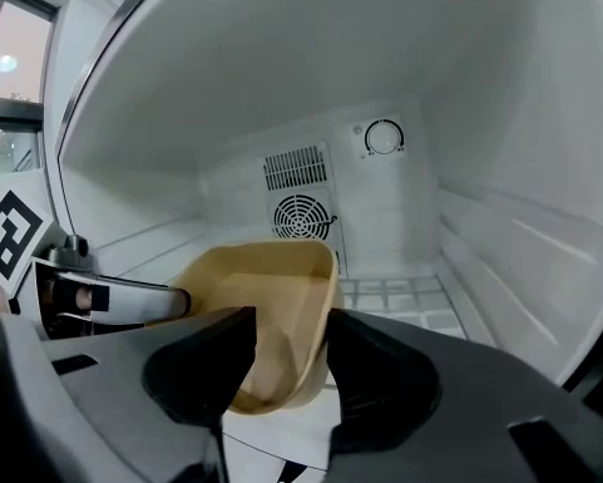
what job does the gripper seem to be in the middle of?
moving a tub in or out of a fridge
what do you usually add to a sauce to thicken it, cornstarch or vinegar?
cornstarch
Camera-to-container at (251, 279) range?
I'd estimate 16.3 cm.
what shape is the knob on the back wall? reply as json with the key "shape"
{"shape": "round"}
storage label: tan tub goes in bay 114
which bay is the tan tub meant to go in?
bay 114
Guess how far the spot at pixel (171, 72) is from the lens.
7.0 cm, roughly.
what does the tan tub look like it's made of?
plastic
